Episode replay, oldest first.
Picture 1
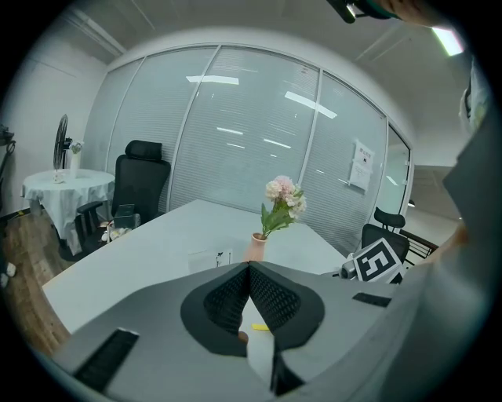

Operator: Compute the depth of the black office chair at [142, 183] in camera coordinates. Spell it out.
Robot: seventy-nine centimetres
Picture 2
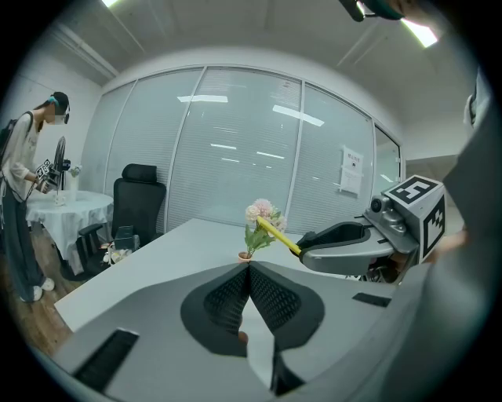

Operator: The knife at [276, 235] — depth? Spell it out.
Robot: thirteen centimetres
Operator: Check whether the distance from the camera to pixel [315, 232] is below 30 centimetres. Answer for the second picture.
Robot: yes
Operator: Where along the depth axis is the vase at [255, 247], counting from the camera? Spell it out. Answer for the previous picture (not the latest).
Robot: thirty centimetres
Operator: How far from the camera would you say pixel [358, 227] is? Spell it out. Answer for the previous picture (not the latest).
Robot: one hundred twelve centimetres
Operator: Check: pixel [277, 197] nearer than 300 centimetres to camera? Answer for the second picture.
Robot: yes
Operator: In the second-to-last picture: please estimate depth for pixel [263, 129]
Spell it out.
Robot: eighty-nine centimetres
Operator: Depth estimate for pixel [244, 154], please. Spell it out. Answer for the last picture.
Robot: ninety-eight centimetres
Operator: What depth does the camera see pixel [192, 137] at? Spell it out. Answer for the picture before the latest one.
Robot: eighty-eight centimetres
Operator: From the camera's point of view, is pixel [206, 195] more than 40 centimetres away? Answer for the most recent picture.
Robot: yes
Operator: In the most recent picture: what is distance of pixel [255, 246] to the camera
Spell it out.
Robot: thirty-three centimetres
